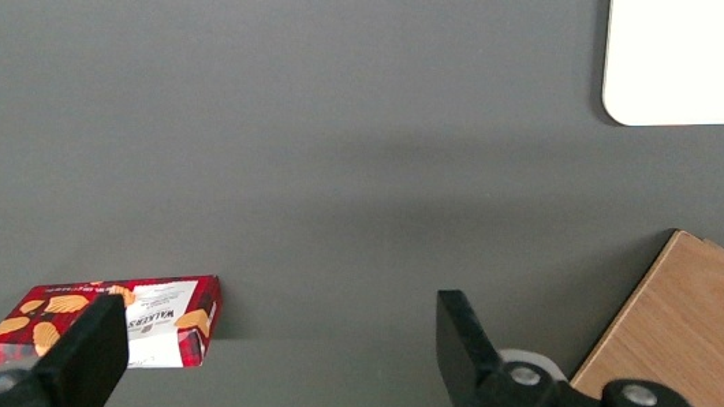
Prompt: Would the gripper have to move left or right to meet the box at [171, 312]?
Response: left

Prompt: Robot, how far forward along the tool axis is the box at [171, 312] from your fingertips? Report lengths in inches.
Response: 13.8

